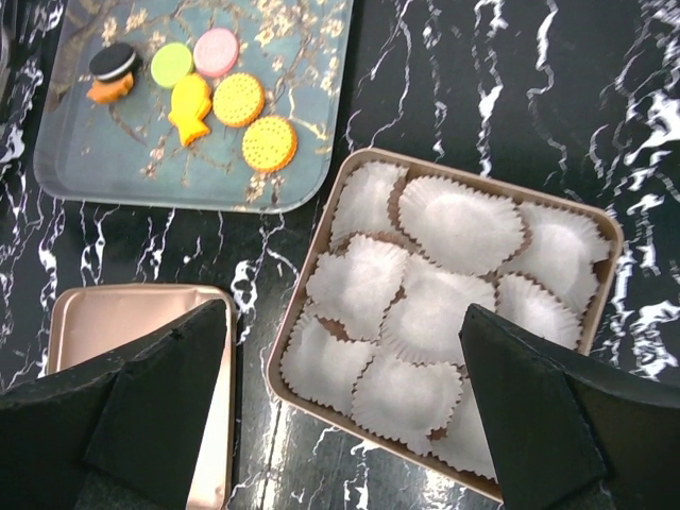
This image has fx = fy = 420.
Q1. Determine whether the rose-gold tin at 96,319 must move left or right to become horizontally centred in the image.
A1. right

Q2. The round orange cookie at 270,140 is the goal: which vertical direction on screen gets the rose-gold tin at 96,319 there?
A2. up

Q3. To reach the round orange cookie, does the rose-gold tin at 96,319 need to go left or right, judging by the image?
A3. right

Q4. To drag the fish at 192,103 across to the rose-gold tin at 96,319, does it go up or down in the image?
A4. down

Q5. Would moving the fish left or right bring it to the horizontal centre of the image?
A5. right

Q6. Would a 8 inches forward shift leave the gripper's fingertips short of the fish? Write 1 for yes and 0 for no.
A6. 1

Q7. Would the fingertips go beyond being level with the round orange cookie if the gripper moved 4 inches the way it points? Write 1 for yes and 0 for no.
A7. 0

